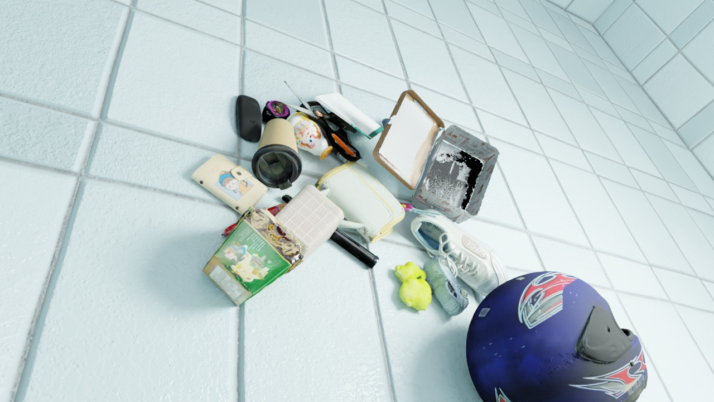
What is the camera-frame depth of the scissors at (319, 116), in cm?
106.9
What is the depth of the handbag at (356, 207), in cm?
98.9
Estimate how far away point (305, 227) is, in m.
0.829
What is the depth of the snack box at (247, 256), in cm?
77.0
